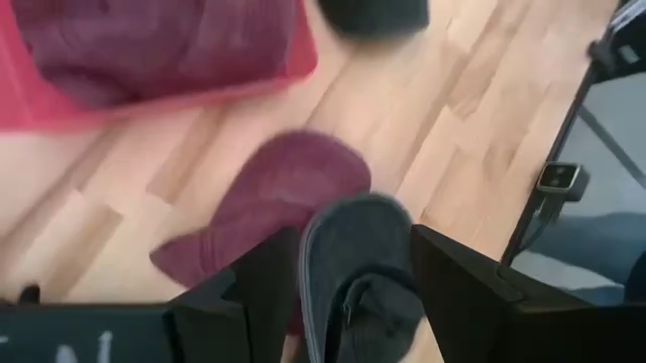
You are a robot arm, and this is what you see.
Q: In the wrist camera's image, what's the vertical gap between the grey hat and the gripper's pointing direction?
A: 18.5 cm down
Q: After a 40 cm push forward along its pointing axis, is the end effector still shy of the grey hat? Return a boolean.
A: false
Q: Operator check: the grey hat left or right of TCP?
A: right
